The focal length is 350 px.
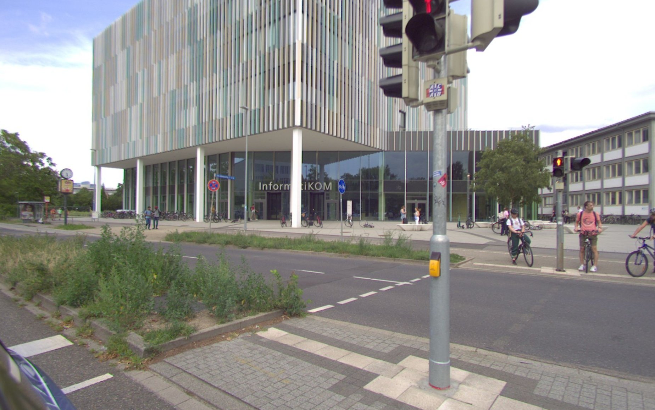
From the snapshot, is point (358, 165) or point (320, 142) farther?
point (358, 165)

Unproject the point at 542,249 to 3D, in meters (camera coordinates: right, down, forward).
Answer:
(7.86, 1.58, 13.03)

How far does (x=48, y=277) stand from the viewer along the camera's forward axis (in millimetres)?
5766

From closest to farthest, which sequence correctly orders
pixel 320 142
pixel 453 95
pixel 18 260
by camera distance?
1. pixel 453 95
2. pixel 18 260
3. pixel 320 142

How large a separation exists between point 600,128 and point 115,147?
64.1 metres

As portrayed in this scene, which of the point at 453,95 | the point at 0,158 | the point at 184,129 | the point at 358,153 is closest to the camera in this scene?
the point at 453,95

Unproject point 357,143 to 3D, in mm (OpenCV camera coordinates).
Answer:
(3032, -6087, 36085)

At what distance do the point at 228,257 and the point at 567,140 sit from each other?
54.2m

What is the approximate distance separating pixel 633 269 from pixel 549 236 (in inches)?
348

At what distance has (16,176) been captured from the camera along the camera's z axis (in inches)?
2446

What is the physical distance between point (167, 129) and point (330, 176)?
1978 centimetres

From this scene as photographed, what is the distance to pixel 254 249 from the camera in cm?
1492

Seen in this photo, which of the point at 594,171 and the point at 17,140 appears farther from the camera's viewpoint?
the point at 17,140

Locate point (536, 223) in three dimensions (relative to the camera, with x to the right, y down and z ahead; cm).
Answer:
(1767, 151, 3014)

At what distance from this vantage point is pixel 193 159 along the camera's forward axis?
153ft

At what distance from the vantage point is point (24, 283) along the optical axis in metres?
6.06

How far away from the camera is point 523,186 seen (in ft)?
62.8

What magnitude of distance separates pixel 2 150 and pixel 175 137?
4161 cm

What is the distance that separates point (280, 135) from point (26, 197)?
64027 mm

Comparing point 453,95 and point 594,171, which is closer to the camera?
point 453,95

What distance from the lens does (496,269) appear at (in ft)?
31.9

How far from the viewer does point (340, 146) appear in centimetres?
3753

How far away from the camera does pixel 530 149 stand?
1995 cm
